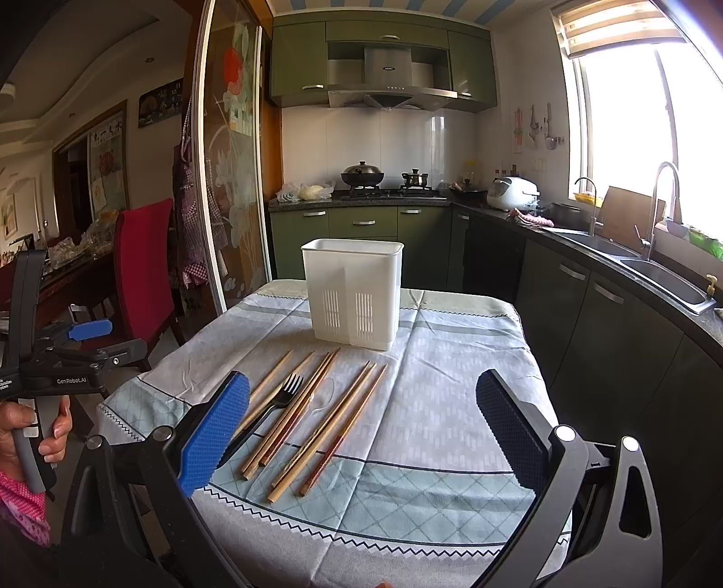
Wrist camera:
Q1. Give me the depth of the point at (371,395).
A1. About 0.338 m.

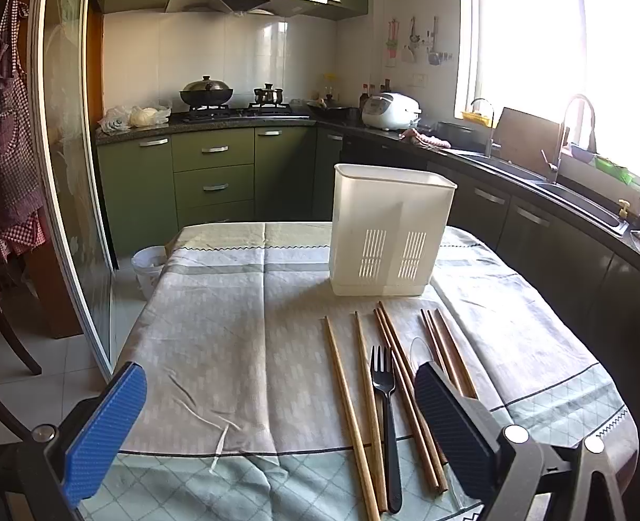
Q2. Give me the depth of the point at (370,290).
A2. About 0.415 m.

